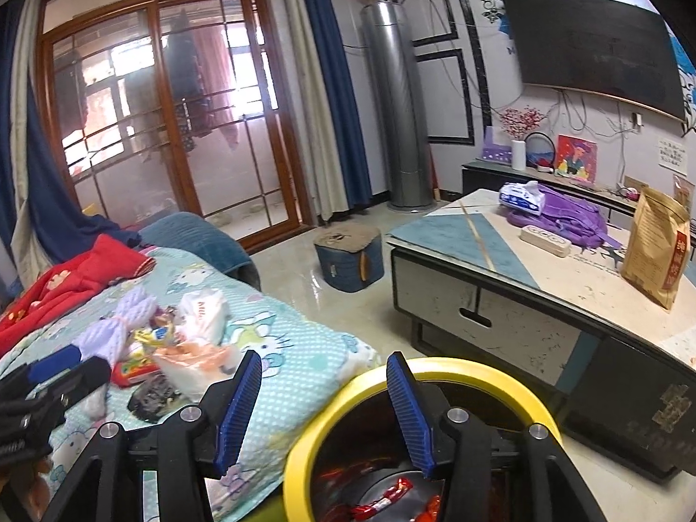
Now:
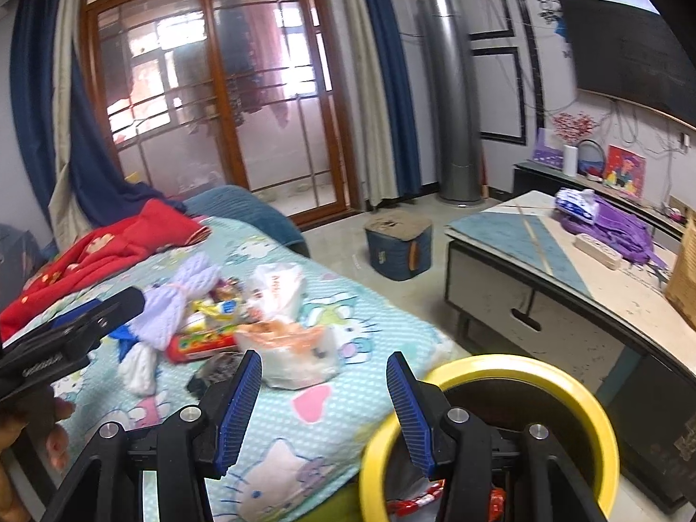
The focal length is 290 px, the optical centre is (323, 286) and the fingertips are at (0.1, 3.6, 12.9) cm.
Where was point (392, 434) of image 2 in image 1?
[314, 441]
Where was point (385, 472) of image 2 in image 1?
[308, 479]
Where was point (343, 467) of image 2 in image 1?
[269, 473]
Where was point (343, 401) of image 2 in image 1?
[254, 412]
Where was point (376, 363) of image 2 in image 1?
[285, 376]
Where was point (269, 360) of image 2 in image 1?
[184, 378]
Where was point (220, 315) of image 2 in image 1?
[153, 341]
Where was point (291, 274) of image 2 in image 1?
[214, 299]
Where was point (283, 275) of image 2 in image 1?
[207, 300]
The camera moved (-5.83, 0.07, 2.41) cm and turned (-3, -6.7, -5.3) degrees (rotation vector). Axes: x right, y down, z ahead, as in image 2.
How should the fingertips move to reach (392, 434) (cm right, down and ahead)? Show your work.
Same point in image 1: (314, 441)
Lens distortion: too large to triangulate
Estimated depth ≈ 24.6 cm
Right of the camera ≈ 6.5 cm
Down from the camera ≈ 14.0 cm
Offset = (right, down, depth) - fingertips = (6.5, 14.0, 24.6) - (0.1, 3.6, 12.9) = (6.4, 10.4, 11.7) cm
If I closed now, would that point be between the fingertips? no
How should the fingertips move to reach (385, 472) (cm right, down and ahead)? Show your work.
Same point in image 1: (308, 479)
Lens distortion: too large to triangulate
Estimated depth ≈ 21.9 cm
Right of the camera ≈ 5.5 cm
Down from the camera ≈ 16.7 cm
Offset = (right, down, depth) - fingertips = (5.5, 16.7, 21.9) - (0.1, 3.6, 12.9) = (5.4, 13.1, 9.0) cm
If I closed now, would that point be between the fingertips? no
